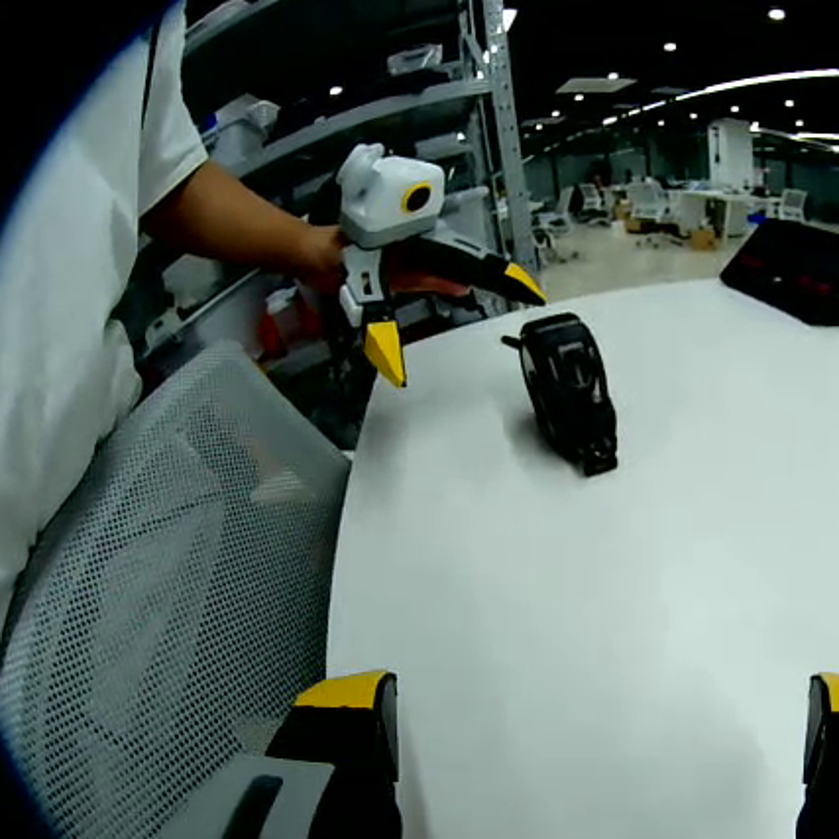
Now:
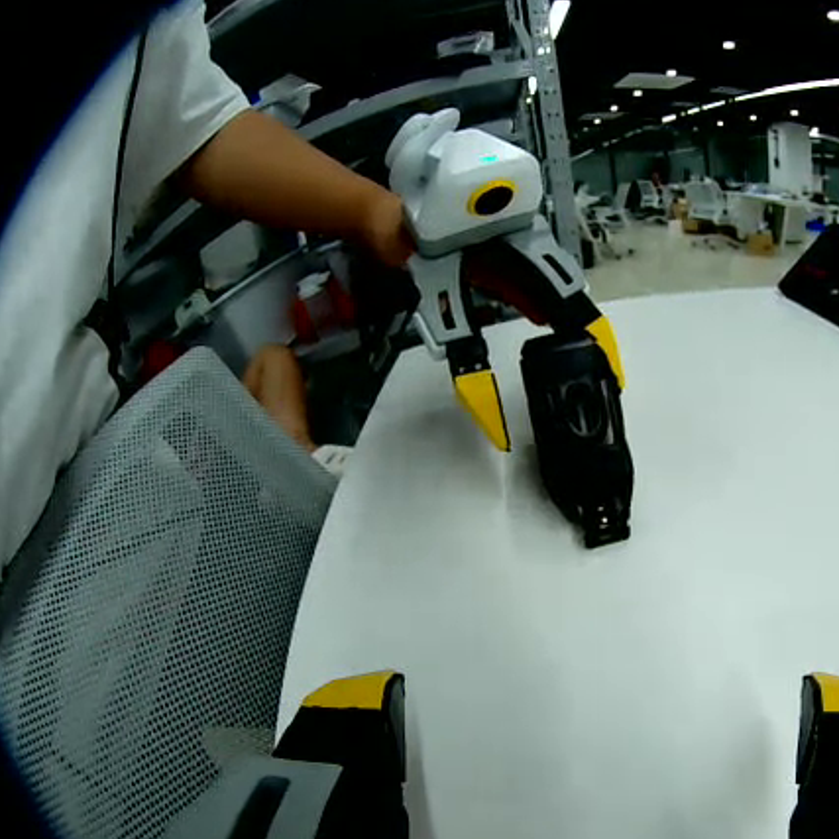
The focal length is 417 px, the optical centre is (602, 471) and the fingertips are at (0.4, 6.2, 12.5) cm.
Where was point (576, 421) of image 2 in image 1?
[574, 376]
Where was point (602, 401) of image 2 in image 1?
[591, 361]
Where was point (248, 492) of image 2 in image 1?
[272, 474]
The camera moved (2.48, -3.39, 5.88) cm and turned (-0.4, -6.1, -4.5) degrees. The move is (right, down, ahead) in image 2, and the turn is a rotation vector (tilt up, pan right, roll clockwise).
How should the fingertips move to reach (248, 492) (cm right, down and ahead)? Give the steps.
Same point in image 1: (272, 474)
Lens distortion: too large to triangulate
Depth by eye: about 21.2 cm
Right of the camera: about -24.7 cm
Down from the camera: about 1.4 cm
Offset = (right, down, depth) - fingertips = (-24.7, 1.4, 21.2) - (0.4, 6.2, 12.5) = (-25.1, -4.8, 8.7) cm
Would the fingertips close on that exact spot? no
